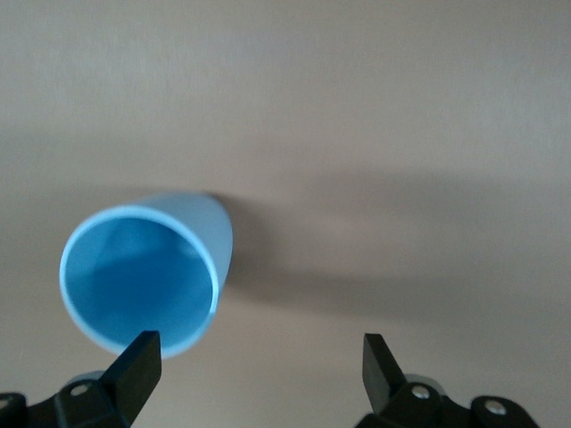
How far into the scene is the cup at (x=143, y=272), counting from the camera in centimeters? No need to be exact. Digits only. 23
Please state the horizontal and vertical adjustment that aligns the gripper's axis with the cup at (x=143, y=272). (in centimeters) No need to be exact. 9 to the left and 1 up
